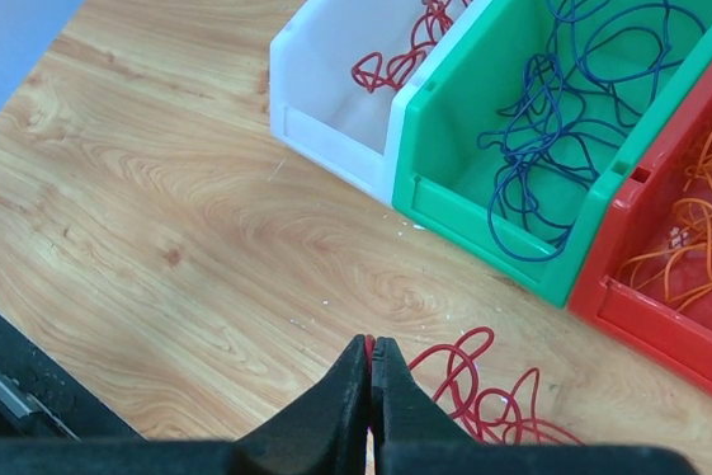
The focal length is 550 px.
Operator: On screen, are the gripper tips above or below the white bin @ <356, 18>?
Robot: In the shot, the gripper tips are below the white bin @ <356, 18>.
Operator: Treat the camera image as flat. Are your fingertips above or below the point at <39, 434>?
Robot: In the camera image, the fingertips are above the point at <39, 434>.
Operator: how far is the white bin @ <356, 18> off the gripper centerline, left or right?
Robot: Estimate: 0.024 metres to the left.
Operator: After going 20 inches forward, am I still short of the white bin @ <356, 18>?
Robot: No
